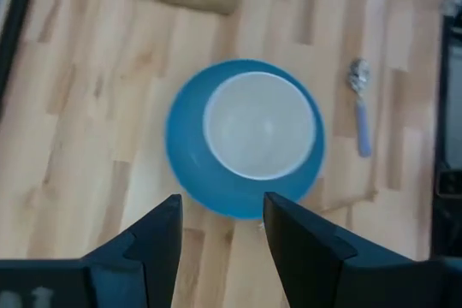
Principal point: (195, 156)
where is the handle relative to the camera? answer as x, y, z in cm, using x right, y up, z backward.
(28.0, 4.2, -46.1)
